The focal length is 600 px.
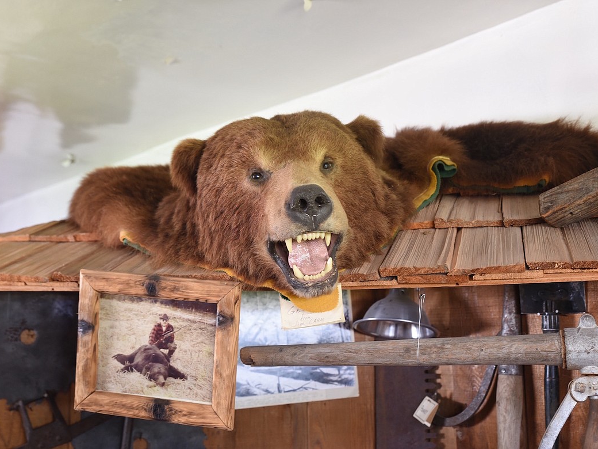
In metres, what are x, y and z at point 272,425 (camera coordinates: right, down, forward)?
(-0.09, 0.68, 2.04)

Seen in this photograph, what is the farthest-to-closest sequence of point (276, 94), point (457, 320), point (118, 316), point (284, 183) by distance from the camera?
point (276, 94) > point (457, 320) > point (118, 316) > point (284, 183)

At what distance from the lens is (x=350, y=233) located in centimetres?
141

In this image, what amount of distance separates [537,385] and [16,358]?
1646 mm

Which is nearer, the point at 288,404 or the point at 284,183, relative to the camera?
the point at 284,183

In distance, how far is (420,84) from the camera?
217cm

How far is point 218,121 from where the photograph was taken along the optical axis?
264 cm

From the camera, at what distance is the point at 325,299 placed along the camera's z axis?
143 centimetres

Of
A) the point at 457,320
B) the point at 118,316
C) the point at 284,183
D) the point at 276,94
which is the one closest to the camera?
the point at 284,183

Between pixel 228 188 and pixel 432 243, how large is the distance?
516mm

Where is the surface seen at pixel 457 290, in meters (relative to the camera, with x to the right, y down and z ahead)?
(0.51, 0.21, 1.91)

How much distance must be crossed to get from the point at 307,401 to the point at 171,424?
0.50 meters

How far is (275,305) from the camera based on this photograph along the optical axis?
2055 millimetres

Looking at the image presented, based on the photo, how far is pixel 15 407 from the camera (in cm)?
197

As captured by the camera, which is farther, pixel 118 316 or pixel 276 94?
pixel 276 94

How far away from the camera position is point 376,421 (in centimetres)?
195

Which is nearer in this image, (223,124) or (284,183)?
(284,183)

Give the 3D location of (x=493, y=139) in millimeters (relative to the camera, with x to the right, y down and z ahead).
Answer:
(572, -252, 1762)

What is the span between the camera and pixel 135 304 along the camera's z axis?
1.58 m

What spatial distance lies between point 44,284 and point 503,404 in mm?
1304

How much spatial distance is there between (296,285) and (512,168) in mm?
739

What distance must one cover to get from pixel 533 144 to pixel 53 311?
64.1 inches

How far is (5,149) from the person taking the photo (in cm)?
277
